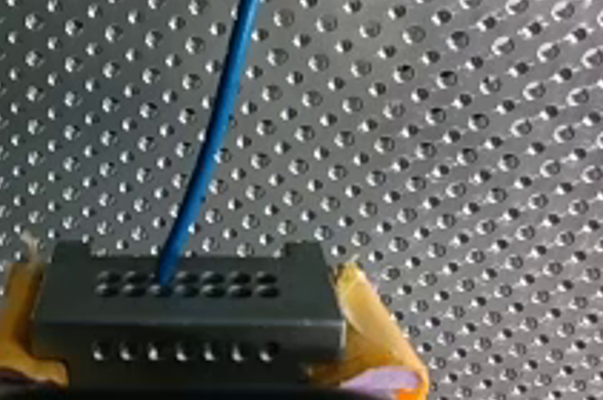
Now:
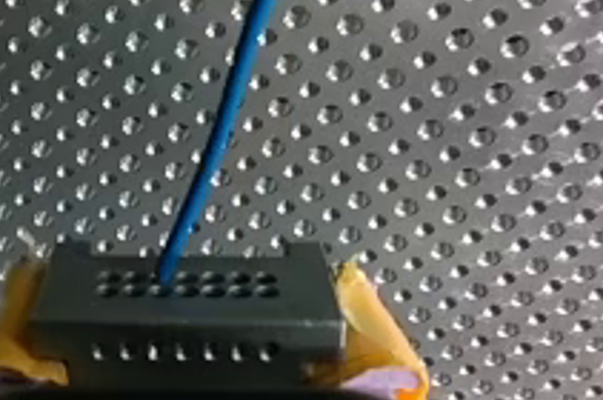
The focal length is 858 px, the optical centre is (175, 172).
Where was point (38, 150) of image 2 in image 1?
[32, 159]
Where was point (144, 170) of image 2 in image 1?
[119, 175]
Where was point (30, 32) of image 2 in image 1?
[26, 63]
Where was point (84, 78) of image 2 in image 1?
[70, 100]
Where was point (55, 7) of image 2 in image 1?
[47, 43]
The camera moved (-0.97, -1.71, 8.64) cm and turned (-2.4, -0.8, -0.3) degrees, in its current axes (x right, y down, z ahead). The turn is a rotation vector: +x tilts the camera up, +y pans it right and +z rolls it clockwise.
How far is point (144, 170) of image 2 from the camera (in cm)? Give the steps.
Match in image 1: (119, 175)
Lens distortion: small
Without the rotation = (119, 175) rotated by (2.4, 0.8, 0.3) degrees = (131, 139)
Disparity in y = 139 − 170 = -31 px
Pixels from centre = 139 − 172 = -33 px
Depth = (focal length × move down − pixels from centre × move ahead) ÷ disparity = (858 × (-1.71) − (-33) × 8.64) ÷ (-31) = (-1467.18 − (-285.12)) ÷ (-31) = -1182.06 ÷ (-31) = 38.1 cm
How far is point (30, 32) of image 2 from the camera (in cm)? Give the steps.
Match in image 1: (26, 63)
Lens distortion: small
Without the rotation = (26, 63) rotated by (2.4, 0.8, 0.3) degrees = (38, 26)
Disparity in x = 38 − 30 = 8 px, too small to triangulate
Depth ≈ 34.7 cm
